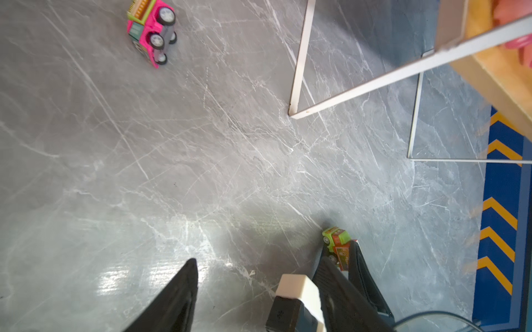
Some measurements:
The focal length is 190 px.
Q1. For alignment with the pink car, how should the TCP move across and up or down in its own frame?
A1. About 0.087 meters to the left and 0.110 meters up.

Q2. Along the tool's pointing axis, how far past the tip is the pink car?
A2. 0.124 meters.

